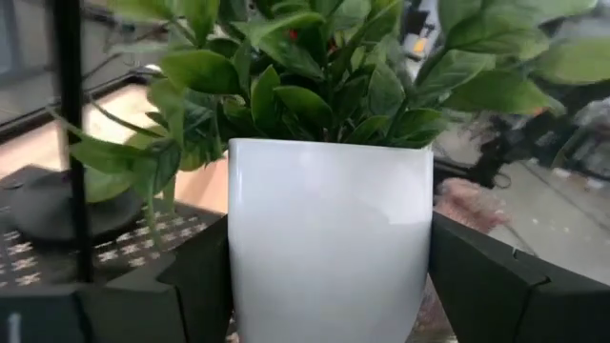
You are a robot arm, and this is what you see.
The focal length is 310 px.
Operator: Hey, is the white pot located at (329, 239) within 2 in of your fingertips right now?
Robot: Yep
